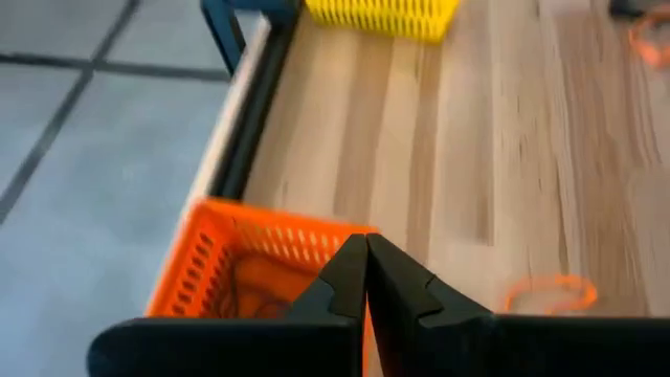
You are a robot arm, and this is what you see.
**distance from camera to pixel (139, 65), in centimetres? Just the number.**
158.6

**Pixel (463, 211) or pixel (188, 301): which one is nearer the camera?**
pixel (188, 301)

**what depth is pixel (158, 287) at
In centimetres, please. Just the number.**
18.0

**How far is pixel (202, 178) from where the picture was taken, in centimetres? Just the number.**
26.5

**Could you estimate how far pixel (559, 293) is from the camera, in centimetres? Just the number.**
21.2

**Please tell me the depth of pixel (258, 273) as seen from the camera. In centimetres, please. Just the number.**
22.9

